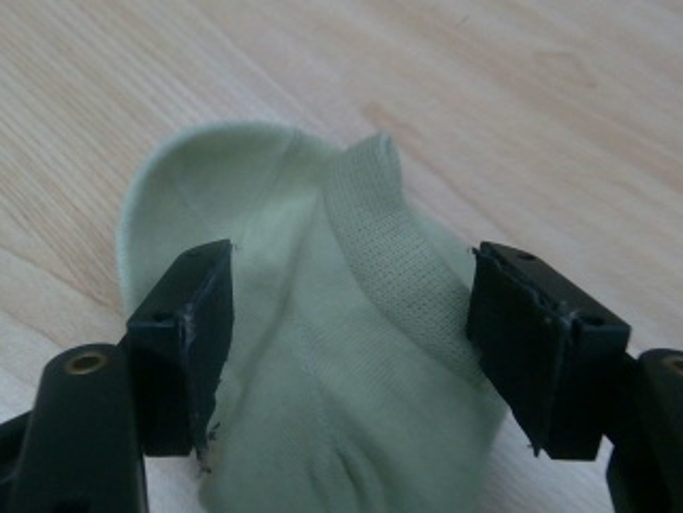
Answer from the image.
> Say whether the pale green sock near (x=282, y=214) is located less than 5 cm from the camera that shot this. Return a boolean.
False
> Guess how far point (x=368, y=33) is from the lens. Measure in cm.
15.5
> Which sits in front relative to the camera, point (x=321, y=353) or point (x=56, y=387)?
point (x=56, y=387)
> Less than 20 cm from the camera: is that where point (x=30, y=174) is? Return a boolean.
True
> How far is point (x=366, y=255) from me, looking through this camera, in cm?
11.0
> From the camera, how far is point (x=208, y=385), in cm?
7.7
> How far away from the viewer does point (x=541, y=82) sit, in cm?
15.5
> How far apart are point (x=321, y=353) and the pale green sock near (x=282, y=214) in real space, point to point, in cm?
3.3
